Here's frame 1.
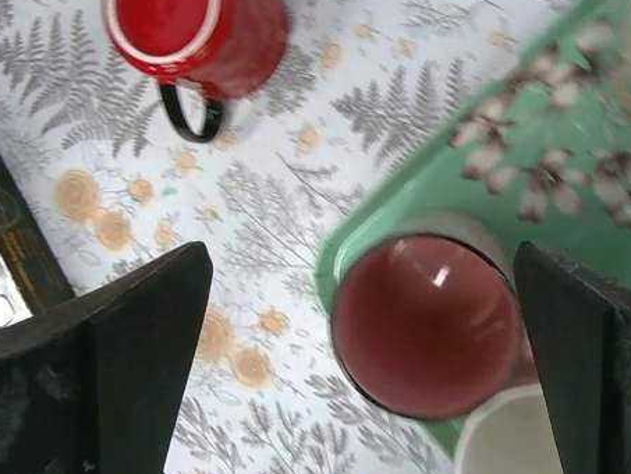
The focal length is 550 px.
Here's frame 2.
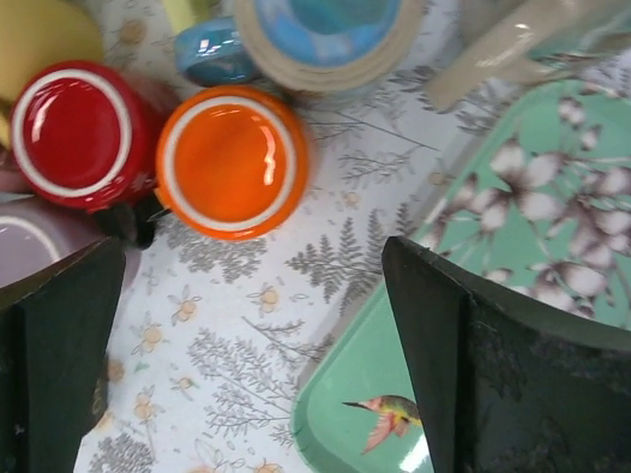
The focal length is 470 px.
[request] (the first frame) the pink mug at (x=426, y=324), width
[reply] 8.4 cm
